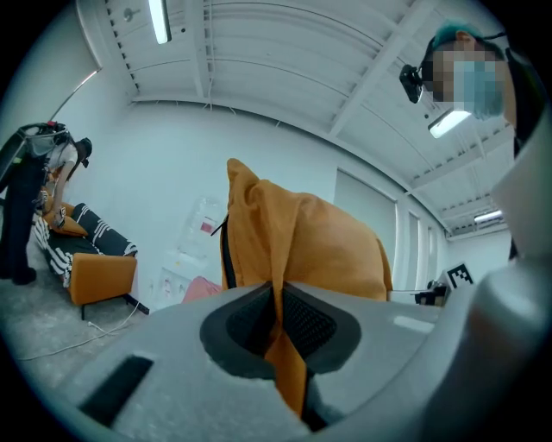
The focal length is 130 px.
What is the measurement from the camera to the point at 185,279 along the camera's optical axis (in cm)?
70.4

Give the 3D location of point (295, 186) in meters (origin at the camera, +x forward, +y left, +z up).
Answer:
(1.458, -0.222, 0.367)

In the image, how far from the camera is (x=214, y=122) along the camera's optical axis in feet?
4.913

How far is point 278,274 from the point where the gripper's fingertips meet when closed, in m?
0.013

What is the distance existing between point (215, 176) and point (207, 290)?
46.35 inches

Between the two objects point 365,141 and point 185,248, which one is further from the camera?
point 365,141

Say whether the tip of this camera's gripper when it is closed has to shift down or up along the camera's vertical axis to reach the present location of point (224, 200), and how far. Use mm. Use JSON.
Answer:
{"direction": "up", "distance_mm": 228}

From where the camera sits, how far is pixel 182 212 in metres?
1.146

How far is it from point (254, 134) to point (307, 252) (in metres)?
1.867

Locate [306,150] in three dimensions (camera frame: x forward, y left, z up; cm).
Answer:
(164.3, -41.9, 92.3)

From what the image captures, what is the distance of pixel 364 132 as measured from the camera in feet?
4.693

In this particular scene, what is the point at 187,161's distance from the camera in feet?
4.206

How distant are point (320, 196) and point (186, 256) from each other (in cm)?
145.4

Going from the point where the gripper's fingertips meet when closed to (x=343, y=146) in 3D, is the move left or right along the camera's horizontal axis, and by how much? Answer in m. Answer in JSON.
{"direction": "right", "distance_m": 0.974}

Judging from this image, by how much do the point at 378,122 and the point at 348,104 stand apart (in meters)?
0.528

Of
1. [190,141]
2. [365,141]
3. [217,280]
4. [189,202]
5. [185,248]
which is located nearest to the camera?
[185,248]

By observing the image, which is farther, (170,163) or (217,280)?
(170,163)

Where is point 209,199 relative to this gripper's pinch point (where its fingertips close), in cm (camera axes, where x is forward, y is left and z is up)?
(82.0, 52.0, 19.3)

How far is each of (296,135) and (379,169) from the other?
1.606 metres

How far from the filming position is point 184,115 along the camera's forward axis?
1447 mm

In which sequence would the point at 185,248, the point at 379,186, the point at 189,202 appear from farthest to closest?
the point at 379,186 > the point at 189,202 > the point at 185,248

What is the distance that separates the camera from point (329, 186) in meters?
1.567

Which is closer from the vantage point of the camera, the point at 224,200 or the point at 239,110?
the point at 224,200

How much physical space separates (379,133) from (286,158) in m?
1.397

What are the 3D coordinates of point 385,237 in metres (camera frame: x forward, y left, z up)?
(1.729, -1.760, -0.321)

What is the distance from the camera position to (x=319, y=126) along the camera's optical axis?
1.557m

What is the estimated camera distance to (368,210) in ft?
5.810
